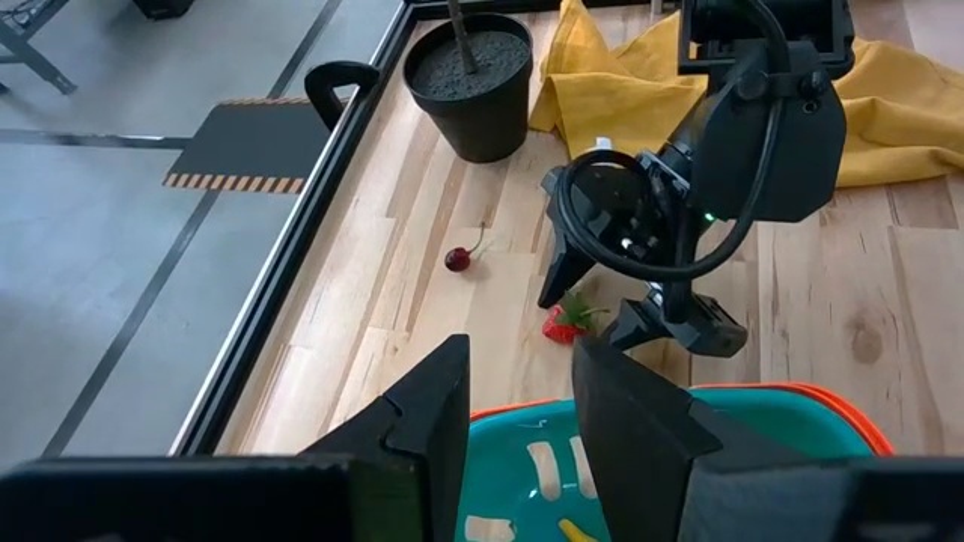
Prompt: I wonder which is closer to the gripper fingertips, the teal tupperware basket at [785, 414] or the strawberry at [570, 324].
Response: teal tupperware basket

